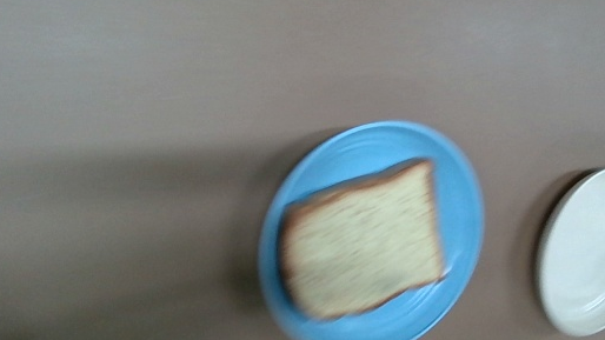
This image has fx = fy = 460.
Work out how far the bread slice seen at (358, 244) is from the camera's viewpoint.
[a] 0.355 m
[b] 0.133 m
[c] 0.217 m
a
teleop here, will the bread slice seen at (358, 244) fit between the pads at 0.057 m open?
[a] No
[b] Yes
a
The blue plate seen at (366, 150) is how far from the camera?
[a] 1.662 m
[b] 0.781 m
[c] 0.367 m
c
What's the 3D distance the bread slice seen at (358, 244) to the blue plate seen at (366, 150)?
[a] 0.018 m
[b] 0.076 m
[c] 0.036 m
b
